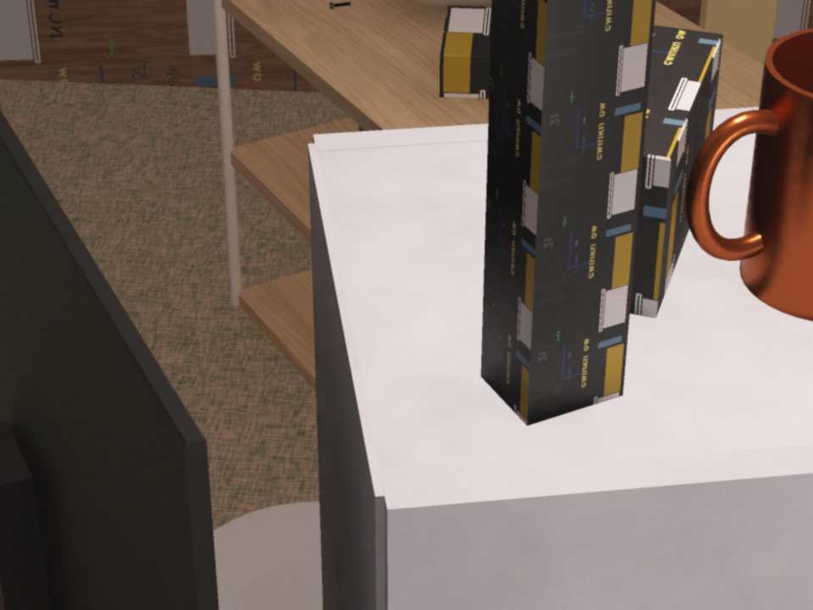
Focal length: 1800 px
depth of the surface at column 211, row 187 (cm)	178.1
the mug located at column 772, row 183 depth value (cm)	76.3
est. distance the mug located at column 772, row 183 to the surface at column 113, row 524 (cm)	31.8
the surface at column 188, row 475 z-depth (cm)	63.4
the surface at column 775, row 451 camera range (cm)	70.3
viewer distance to the surface at column 144, row 147 (cm)	185.0
the surface at column 113, row 524 distance to camera (cm)	78.2
